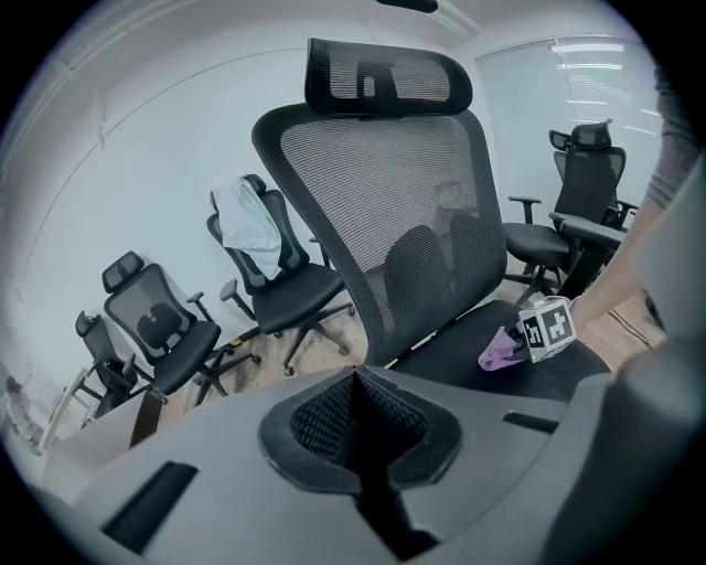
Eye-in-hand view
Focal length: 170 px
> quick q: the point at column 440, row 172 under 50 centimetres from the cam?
Yes
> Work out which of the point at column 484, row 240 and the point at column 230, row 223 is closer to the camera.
Looks like the point at column 484, row 240.
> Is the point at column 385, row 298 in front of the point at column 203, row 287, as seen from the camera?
Yes
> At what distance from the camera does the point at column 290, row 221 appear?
About 104.4 centimetres from the camera.
